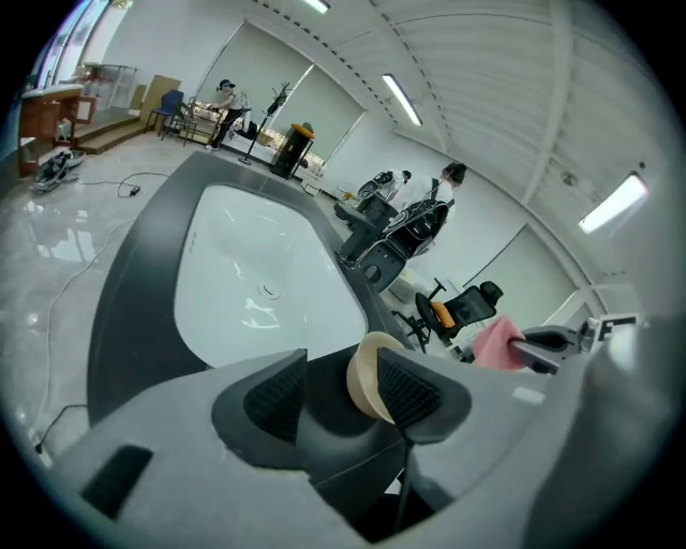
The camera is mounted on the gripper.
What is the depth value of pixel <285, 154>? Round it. 2.9 m.
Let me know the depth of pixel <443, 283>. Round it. 2.3 m.
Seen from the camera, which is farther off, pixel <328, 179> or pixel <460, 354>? Pixel <328, 179>.
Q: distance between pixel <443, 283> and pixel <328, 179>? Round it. 3.7 m.
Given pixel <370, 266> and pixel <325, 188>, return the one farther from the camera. Pixel <325, 188>.
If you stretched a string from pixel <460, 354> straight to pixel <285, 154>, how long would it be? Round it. 5.2 m.
